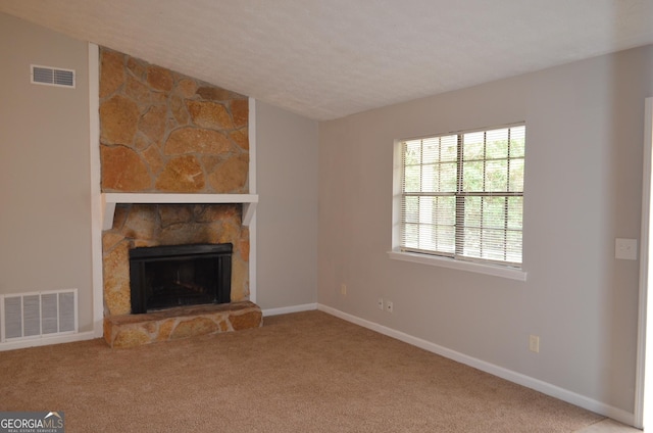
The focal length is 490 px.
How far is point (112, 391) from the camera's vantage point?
3.31 m

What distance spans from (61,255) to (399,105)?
3.35 m

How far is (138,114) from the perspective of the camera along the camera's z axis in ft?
15.2

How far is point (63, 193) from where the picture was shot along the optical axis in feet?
14.3

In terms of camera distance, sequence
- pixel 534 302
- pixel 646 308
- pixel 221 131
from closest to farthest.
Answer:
1. pixel 646 308
2. pixel 534 302
3. pixel 221 131

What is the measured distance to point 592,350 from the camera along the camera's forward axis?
10.0 ft

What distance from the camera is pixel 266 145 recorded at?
5.36 meters

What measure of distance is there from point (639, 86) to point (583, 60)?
39 centimetres

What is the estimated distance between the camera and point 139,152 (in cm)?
464

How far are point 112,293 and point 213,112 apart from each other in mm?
2027

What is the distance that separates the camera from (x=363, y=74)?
3959 millimetres

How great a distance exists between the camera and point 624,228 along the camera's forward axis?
289cm

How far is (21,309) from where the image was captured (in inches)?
166

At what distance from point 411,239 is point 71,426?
3021 millimetres

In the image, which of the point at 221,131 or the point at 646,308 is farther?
the point at 221,131

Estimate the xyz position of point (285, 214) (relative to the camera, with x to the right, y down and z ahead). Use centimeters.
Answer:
(-47, -2, 554)

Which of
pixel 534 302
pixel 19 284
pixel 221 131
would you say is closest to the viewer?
pixel 534 302

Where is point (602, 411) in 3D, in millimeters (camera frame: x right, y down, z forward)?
(1691, 1191, 2992)

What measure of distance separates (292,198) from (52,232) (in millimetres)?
2413

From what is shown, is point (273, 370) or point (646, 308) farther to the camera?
point (273, 370)

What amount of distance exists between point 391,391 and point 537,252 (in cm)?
138

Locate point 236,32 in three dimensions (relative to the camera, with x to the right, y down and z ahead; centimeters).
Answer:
(-67, -136, 361)

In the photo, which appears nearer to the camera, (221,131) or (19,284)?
(19,284)
